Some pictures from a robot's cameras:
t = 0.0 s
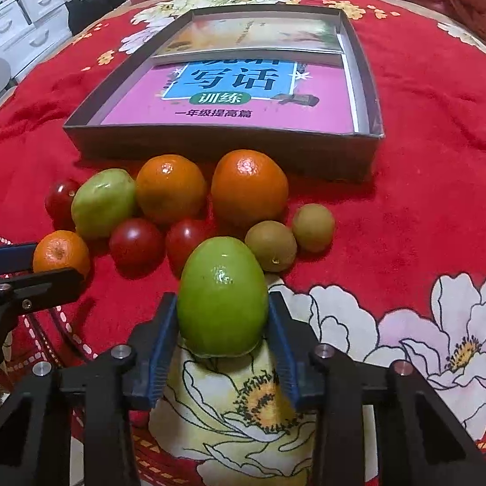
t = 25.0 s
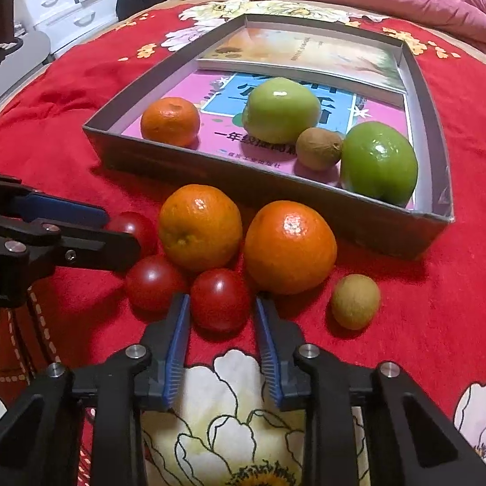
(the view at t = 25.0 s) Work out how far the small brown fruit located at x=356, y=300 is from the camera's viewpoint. About 9.9 centimeters.
